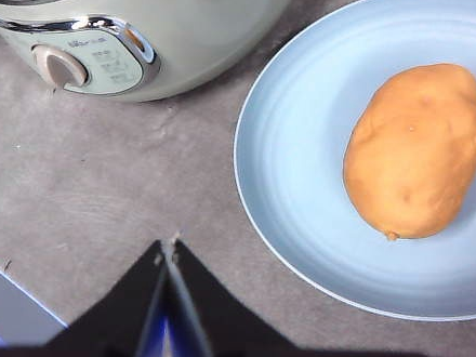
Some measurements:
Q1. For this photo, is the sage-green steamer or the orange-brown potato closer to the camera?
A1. the orange-brown potato

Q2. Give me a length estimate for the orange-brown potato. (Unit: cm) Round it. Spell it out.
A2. nine centimetres

